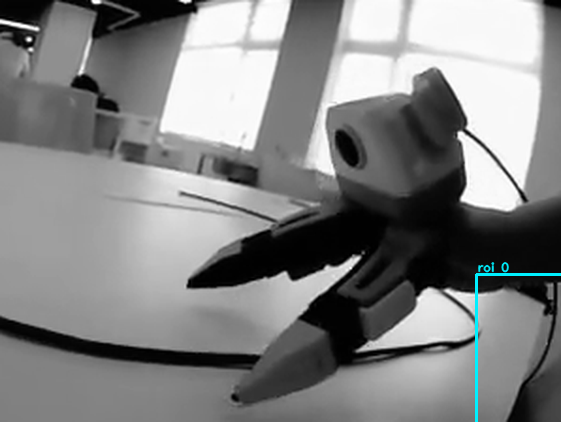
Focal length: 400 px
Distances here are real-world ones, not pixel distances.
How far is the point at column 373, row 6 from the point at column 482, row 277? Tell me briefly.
Estimated: 3400 millimetres.
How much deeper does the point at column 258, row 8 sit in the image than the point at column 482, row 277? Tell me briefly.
Approximately 3748 millimetres.
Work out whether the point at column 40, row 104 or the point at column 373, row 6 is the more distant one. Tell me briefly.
The point at column 373, row 6, by depth.
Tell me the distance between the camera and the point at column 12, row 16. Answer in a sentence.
I'd estimate 5095 millimetres.
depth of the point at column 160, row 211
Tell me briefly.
584 millimetres, roughly.
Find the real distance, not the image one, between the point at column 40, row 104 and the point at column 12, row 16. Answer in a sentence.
I get 6248 millimetres.
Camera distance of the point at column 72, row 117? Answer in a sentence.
I'd estimate 1109 millimetres.
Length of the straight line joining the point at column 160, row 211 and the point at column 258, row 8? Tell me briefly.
About 4047 millimetres, straight-line.
